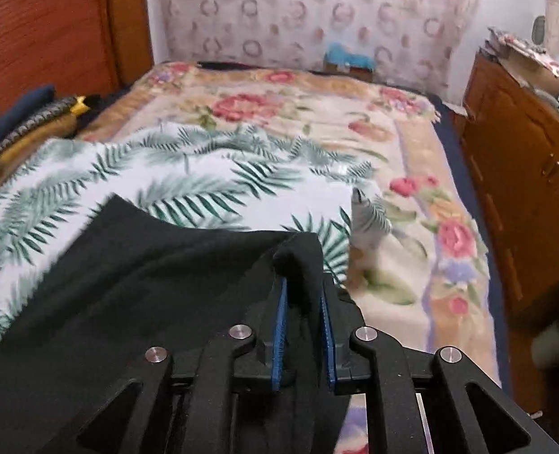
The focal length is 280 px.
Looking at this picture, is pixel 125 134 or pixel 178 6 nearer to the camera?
pixel 125 134

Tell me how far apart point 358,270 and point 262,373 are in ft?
1.507

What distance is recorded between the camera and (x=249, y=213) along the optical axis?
24.4 centimetres

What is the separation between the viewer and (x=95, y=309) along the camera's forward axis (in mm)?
165

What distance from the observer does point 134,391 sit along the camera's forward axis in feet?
0.183

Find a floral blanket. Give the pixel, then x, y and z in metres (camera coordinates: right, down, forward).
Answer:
(309, 121), at (0.100, -0.360, 0.894)

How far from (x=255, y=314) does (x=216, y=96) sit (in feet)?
3.722

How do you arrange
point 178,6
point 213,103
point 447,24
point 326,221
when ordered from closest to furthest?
point 326,221 < point 213,103 < point 447,24 < point 178,6

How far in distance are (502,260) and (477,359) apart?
3.034ft

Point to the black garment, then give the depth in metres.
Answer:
(138, 296), 0.171 metres

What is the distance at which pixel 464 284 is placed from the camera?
47.3cm

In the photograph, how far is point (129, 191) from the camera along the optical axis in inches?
10.49

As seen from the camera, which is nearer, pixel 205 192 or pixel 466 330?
pixel 205 192

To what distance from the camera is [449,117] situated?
3.207 ft

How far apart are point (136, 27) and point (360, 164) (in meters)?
2.034

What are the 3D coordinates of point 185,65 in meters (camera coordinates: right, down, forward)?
(-0.505, -0.822, 1.199)

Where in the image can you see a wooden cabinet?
(547, 188)

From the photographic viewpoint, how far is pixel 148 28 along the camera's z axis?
162.2 centimetres

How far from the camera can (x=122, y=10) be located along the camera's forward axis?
125.1 cm

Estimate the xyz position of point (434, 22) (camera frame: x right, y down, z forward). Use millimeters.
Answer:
(964, -1288, 1182)
